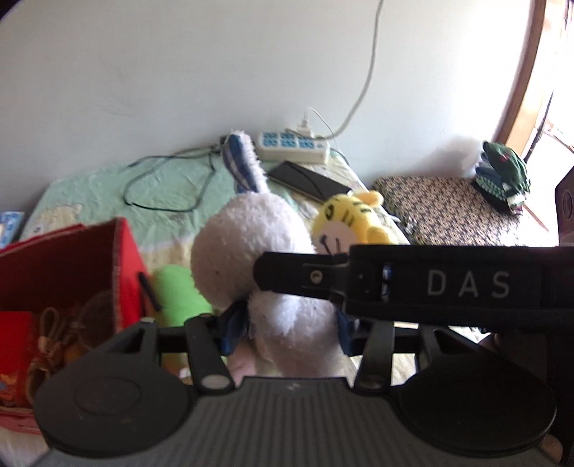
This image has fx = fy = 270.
Can you tell me whether the spot at <479, 150> or the spot at <379, 379> is closer to the camera?
=> The spot at <379, 379> is the nearer one.
Checking: how far is the spot at <166, 262> from my camera right now in m?
=> Estimated at 0.354 metres.
What is the depth value of the spot at <142, 328> in m?
=> The spot at <142, 328> sits about 0.083 metres away.
